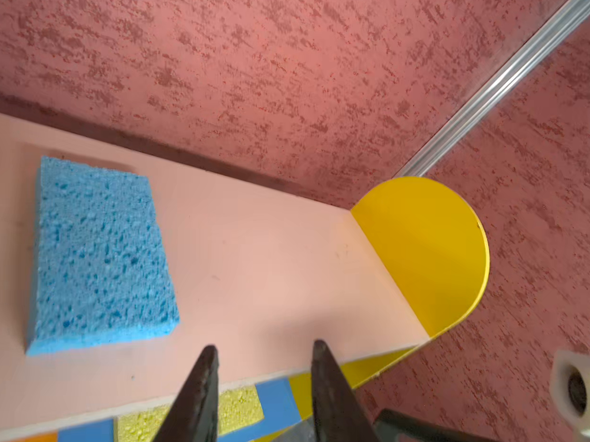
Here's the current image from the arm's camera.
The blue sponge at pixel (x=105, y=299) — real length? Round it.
It's about 12 centimetres long.
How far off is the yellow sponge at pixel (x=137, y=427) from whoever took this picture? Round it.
It's 38 centimetres away.
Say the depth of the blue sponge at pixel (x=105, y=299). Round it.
Somewhere near 18 centimetres.
